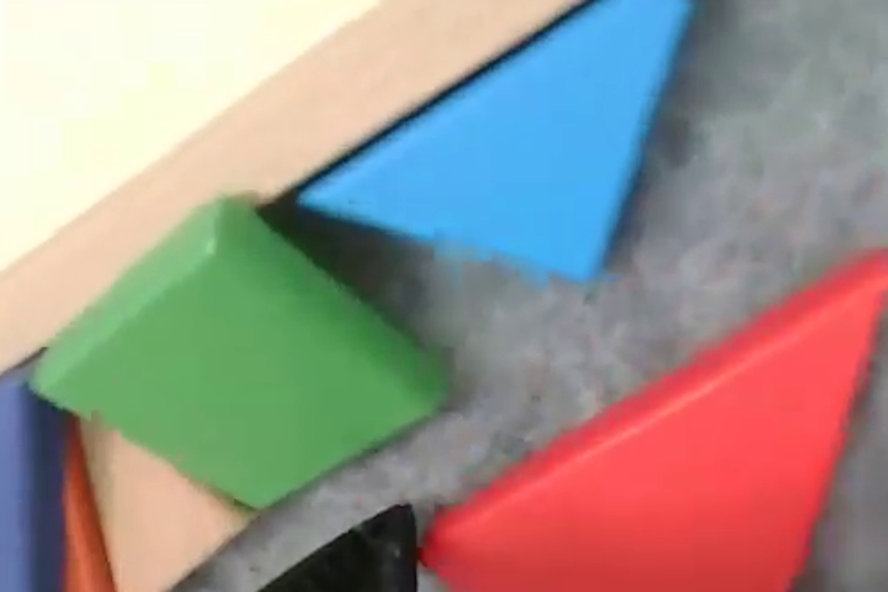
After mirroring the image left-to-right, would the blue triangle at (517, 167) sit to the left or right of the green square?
Left.

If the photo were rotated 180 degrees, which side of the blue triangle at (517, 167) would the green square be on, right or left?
Right.

